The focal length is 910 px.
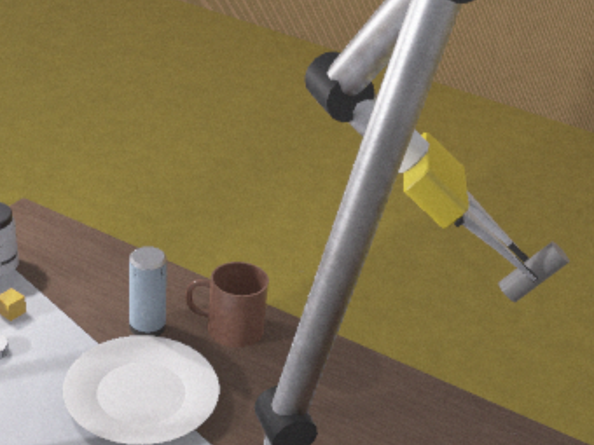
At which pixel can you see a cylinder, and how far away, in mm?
(538, 267), 1026 mm

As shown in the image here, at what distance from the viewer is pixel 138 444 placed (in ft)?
3.659

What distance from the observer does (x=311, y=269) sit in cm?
277.6

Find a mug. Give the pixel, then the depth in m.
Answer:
(234, 313), 1.280 m

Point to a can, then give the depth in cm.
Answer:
(147,292), 125.7 cm

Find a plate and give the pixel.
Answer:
(140, 390)

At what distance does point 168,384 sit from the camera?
4.023 feet

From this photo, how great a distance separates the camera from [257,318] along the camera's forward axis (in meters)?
1.302

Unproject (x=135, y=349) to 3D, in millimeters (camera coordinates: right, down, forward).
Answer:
(-230, 182, 1268)

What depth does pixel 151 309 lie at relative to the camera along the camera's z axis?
1275mm

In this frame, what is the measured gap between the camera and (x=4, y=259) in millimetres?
1371

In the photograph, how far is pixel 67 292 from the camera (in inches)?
54.30

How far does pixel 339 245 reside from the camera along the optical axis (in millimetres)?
893
